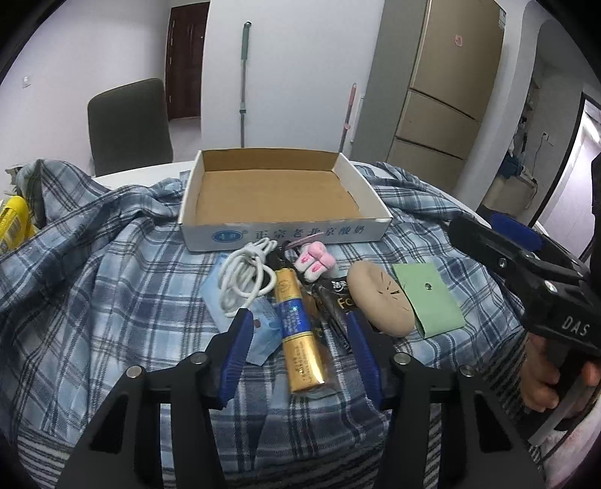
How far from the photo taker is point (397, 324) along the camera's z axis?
0.542 ft

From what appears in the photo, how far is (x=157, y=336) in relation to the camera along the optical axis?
16.1 cm

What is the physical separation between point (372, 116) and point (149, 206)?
123.2cm

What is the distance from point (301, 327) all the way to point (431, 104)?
43.64 inches

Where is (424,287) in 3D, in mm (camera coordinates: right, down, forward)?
(141, 38, 234)

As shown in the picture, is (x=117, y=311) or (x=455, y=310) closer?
(x=117, y=311)

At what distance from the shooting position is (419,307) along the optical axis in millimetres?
212

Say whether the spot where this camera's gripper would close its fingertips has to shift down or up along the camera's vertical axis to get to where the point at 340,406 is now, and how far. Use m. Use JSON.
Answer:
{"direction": "down", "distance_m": 0.079}

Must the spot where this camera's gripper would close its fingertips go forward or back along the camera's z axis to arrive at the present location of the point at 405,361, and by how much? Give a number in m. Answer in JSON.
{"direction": "back", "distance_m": 0.061}

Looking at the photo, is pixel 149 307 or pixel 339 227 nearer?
pixel 149 307

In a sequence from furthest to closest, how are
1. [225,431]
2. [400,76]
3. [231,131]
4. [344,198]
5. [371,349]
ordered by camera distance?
[231,131] → [400,76] → [344,198] → [225,431] → [371,349]

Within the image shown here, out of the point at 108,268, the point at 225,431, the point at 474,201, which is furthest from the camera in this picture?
the point at 474,201

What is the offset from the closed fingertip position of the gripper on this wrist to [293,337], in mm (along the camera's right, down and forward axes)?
(-4, 15, 0)

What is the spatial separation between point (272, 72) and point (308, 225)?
122.5 cm

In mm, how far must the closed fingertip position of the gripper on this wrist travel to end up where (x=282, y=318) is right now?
18

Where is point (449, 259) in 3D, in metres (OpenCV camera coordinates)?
(0.213, 0.008, 0.282)

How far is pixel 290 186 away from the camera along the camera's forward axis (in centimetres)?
34.5

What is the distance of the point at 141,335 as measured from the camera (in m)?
0.157

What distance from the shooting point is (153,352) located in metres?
0.151

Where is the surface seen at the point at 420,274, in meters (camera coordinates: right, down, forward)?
(0.143, 0.025, 0.250)

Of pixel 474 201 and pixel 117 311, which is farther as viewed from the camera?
pixel 474 201

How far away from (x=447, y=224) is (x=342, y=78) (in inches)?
47.40

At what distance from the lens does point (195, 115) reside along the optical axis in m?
3.036

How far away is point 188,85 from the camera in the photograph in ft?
8.597

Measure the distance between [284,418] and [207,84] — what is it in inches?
56.19

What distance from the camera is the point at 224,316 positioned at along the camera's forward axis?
0.160 metres

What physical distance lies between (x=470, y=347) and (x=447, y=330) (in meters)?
0.038
